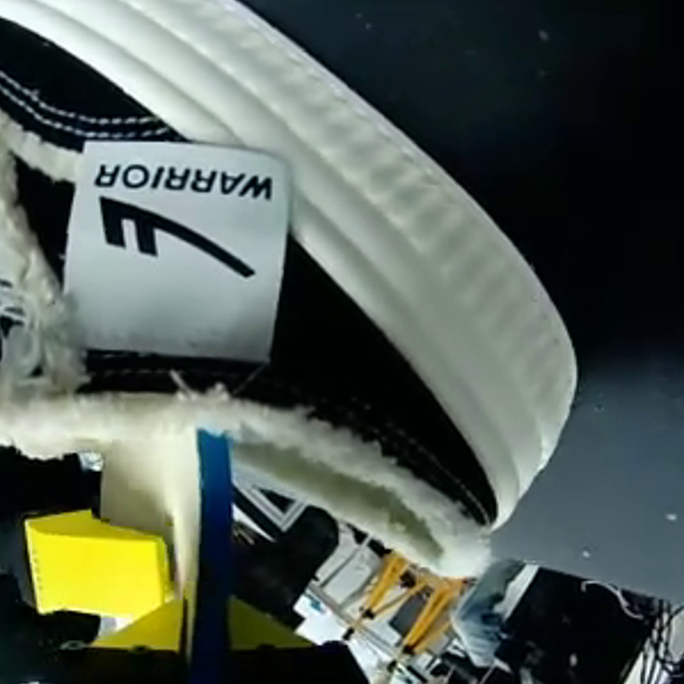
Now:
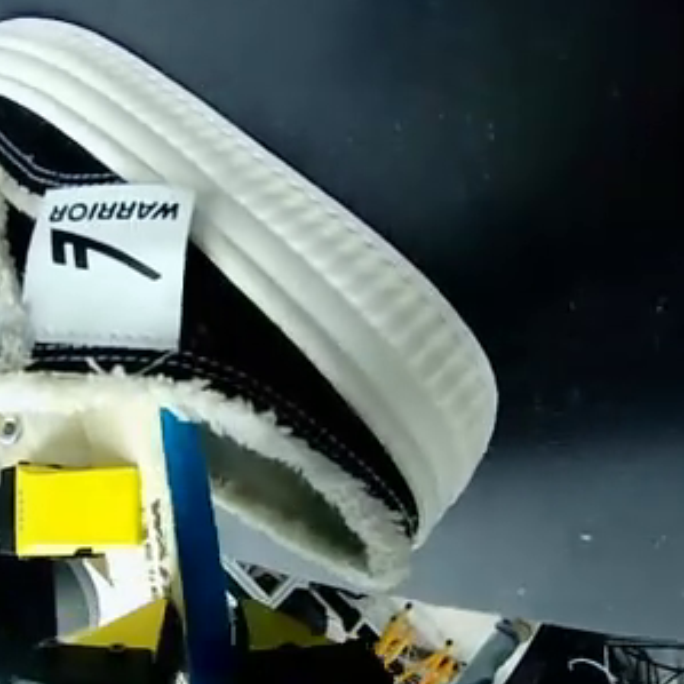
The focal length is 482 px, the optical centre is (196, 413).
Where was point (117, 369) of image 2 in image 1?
[216, 388]
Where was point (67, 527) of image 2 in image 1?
moved
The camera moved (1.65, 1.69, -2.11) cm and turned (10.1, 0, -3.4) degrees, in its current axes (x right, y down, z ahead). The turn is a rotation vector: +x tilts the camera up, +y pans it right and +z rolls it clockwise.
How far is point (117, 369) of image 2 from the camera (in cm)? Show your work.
Same point in image 1: (216, 388)
Lens distortion: small
Corrected for the turn = (216, 388) rotated by (-10.1, 0, 3.4) degrees = (215, 474)
Disparity in y = 474 - 369 = 105 px
Pixels from centre = 474 - 413 = 61 px
Depth = (focal length × move down - pixels from centre × move ahead) / disparity = (482 × 1.69 - 61 × (-2.11)) / 105 = (814.58 - (-128.71)) / 105 = 943.29 / 105 = 9.0 cm
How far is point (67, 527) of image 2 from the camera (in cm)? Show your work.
Same point in image 1: it moved, so can't triangulate
Depth by eye ≈ 13.1 cm
